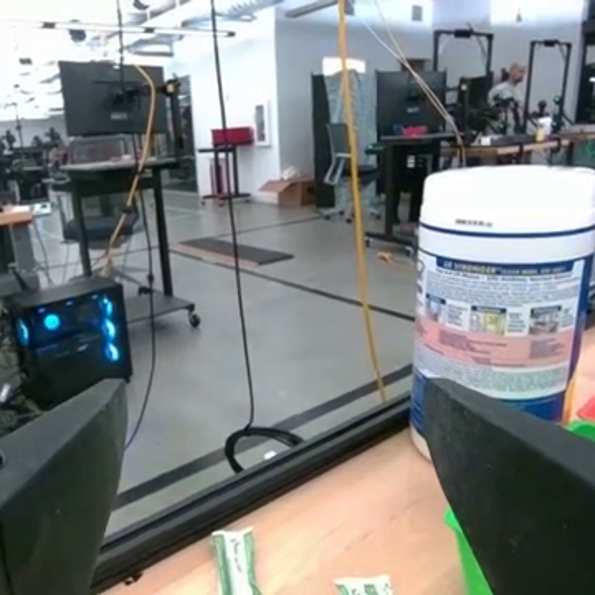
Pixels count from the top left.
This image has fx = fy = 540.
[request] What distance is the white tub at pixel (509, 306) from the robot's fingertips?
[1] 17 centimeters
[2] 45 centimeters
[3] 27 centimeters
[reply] 3
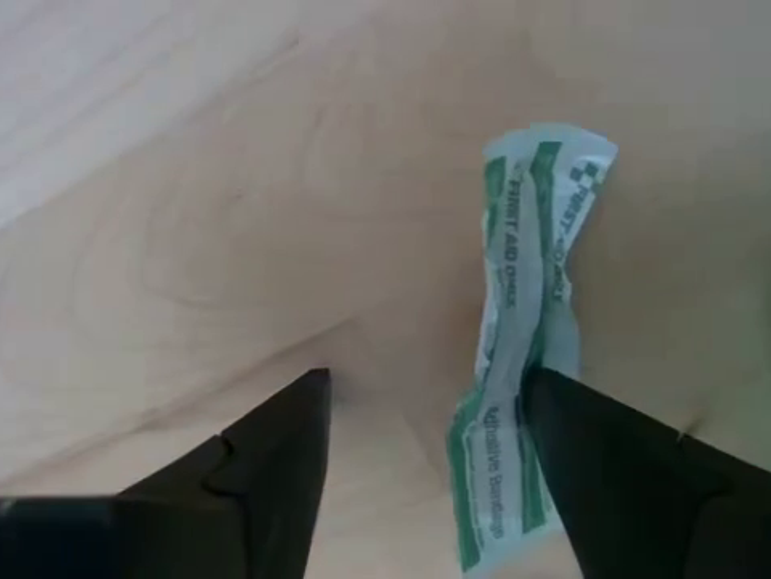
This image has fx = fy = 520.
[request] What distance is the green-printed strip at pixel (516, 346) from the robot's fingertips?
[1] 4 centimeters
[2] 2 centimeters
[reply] 2
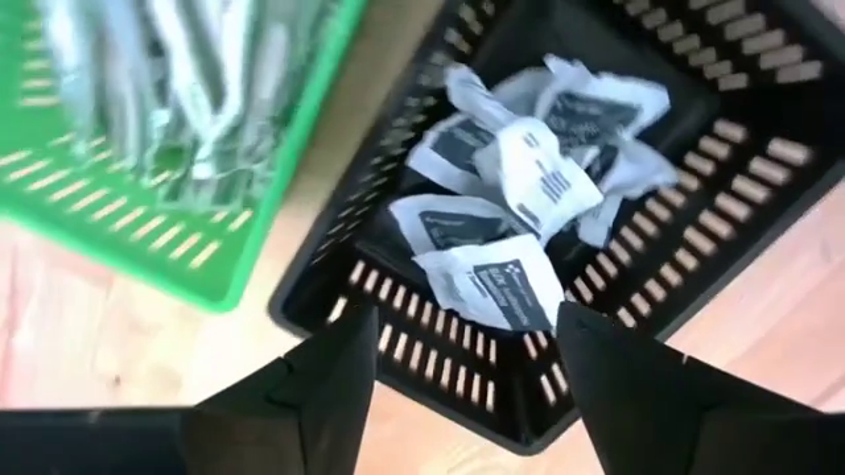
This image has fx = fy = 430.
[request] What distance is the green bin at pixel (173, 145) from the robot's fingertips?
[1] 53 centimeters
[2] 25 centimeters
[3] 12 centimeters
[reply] 3
